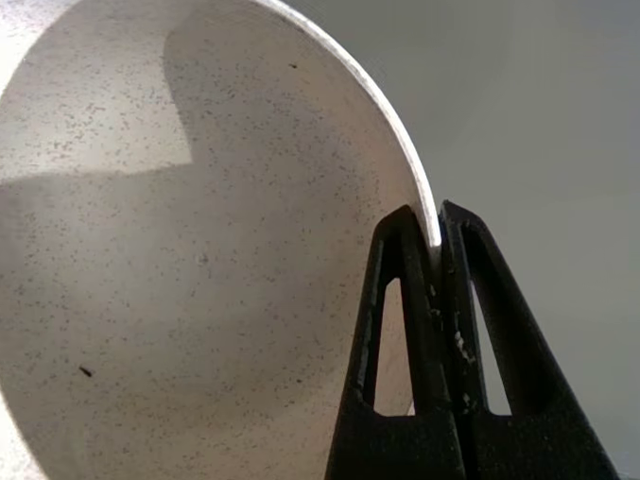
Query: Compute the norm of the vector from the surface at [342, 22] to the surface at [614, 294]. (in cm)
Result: About 15.1 centimeters, straight-line.
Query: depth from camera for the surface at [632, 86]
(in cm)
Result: That's 19.6 centimeters.
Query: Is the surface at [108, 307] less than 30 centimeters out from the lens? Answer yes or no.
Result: Yes.
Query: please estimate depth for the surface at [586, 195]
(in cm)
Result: The camera is 22.0 centimeters from the surface at [586, 195].
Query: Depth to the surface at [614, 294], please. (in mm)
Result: I'd say 235 millimeters.
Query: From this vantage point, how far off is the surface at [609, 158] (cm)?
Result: Around 21.0 centimeters.
